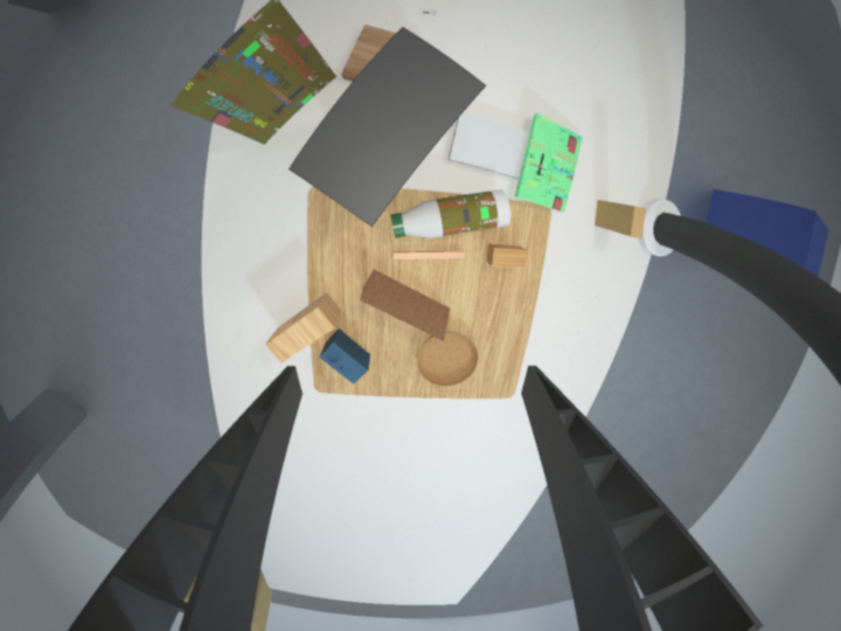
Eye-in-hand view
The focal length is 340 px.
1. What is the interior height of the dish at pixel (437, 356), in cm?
1.3 centimeters
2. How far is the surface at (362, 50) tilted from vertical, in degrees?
90°
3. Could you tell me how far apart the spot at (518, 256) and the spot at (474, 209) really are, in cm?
8.8 centimeters
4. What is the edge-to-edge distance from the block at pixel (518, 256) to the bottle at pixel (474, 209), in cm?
2.4 centimeters
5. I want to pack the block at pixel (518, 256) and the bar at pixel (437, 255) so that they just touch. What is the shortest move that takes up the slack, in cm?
3.1 centimeters
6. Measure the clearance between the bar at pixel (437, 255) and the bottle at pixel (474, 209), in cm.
2.4 centimeters
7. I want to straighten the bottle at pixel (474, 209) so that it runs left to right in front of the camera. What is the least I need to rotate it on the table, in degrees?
10°
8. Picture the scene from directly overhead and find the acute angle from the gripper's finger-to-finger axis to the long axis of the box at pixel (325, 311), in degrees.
33°
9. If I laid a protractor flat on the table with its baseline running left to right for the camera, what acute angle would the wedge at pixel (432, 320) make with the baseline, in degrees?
29°
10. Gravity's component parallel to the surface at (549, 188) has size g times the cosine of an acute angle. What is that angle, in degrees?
75°
